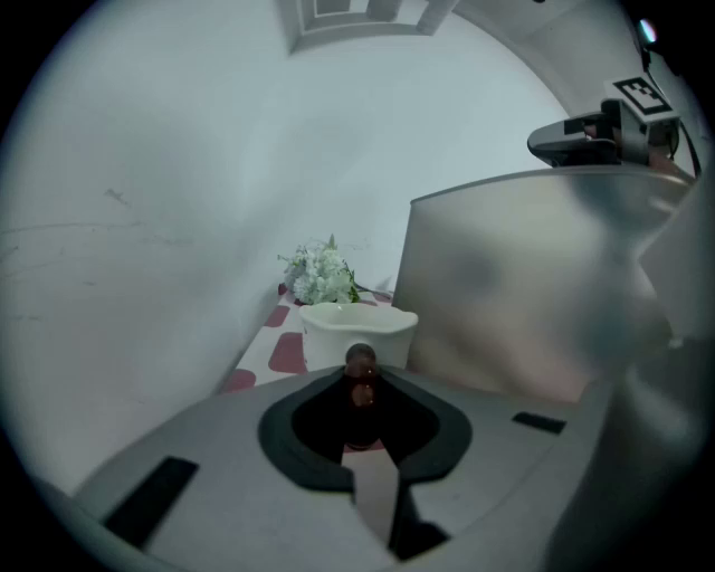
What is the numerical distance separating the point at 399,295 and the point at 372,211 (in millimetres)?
302

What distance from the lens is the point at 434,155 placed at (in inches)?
17.80

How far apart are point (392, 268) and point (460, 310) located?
15.99 inches

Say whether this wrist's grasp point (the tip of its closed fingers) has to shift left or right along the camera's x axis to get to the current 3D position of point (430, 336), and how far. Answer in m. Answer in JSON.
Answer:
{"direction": "right", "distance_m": 0.088}

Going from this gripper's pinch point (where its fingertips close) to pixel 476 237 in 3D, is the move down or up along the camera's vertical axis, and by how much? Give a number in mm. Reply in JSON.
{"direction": "up", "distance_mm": 98}

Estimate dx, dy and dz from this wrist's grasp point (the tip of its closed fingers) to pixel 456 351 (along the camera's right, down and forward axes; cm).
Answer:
(9.7, 1.8, 5.0)

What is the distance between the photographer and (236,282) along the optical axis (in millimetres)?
494

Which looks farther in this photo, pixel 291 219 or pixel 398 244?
pixel 398 244

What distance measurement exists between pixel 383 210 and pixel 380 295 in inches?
10.38

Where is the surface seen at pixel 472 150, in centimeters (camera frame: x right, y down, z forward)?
(42.0, -50.4, 45.3)

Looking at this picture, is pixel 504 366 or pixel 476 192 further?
pixel 476 192

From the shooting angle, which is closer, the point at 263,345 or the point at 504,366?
the point at 504,366

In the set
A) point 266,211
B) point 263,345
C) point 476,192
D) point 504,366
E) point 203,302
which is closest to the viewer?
point 504,366

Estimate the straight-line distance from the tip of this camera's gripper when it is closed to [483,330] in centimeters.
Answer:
10.6

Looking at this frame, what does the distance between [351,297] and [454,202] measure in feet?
0.798

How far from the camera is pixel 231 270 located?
46.8 cm

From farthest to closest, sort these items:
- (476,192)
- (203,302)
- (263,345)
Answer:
(203,302)
(263,345)
(476,192)

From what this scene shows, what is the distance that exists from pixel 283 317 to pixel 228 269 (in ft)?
1.069

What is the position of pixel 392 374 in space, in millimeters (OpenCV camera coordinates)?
(20, 52, 90)

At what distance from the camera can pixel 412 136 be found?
0.425 metres

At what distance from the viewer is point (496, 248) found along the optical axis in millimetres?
114

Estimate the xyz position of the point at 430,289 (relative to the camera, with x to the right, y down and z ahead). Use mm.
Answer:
(97, 6, 218)

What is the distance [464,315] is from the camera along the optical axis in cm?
15.4

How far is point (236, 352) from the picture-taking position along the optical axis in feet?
1.772

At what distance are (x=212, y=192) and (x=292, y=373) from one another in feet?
1.416

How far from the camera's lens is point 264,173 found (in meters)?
0.408

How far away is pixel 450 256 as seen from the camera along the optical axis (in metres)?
0.175
